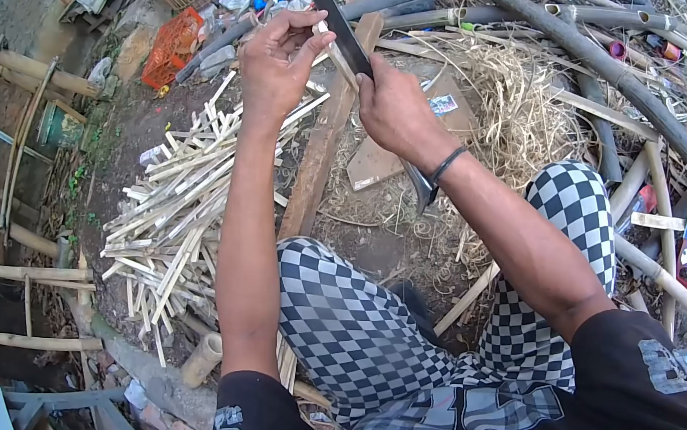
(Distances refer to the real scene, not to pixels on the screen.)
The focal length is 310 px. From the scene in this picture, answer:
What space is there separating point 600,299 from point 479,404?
0.544 feet

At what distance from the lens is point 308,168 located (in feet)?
2.63

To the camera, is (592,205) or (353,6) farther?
(353,6)

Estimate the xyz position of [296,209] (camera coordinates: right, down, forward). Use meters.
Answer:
(-0.123, -0.013, 0.797)

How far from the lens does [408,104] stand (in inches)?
11.21

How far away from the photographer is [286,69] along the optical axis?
286mm

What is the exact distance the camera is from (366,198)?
2.553ft

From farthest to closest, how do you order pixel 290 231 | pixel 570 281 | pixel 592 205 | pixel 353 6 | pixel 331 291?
pixel 353 6 > pixel 290 231 > pixel 331 291 > pixel 592 205 > pixel 570 281

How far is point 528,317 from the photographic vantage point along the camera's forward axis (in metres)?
0.34

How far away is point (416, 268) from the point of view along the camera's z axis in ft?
2.30

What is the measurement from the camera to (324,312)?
1.248 feet

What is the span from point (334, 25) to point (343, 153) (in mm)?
492

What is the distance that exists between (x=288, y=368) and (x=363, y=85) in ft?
2.27

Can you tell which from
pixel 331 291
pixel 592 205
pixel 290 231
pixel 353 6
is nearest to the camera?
pixel 592 205

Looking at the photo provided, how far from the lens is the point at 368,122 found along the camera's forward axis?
309 millimetres

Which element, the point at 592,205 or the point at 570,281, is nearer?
the point at 570,281

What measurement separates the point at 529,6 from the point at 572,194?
0.68 metres

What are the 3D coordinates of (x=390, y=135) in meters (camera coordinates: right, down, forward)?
(0.045, -0.077, 0.292)

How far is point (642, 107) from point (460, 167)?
68.1cm

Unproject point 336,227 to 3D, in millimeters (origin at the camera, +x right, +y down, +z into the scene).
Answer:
(-19, 32, 793)

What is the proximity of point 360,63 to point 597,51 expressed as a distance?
0.67 metres

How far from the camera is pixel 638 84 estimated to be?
43.8 centimetres
